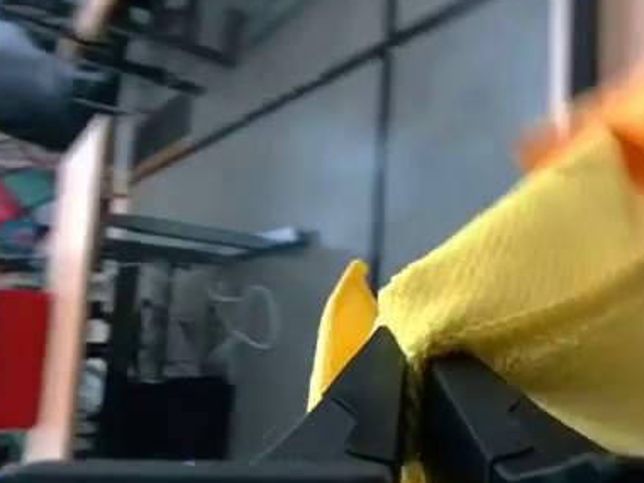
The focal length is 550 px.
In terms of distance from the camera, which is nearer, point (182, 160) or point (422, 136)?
point (422, 136)

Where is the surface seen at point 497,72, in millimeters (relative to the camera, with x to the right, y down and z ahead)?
(535, -515, 1650)

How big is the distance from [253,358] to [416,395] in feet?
8.771

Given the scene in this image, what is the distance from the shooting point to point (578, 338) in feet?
0.347

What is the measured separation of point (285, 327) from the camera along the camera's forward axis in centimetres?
248.2

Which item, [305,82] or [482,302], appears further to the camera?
[305,82]

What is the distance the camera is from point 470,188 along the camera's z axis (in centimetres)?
168.0

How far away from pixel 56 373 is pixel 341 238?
1.193m

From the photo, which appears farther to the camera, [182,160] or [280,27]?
[182,160]

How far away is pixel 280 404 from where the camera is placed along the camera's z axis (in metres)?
2.422

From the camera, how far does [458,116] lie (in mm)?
1766

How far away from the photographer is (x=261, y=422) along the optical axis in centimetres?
253.8

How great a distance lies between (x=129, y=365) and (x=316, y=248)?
3.879ft

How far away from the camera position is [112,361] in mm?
2768

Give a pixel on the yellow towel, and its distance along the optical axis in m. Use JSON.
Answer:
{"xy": [446, 333], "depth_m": 0.094}

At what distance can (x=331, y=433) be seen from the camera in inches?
2.53

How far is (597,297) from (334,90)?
240.9 cm

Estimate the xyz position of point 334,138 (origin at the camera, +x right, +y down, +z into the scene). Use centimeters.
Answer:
(5.9, -44.1, 237.1)
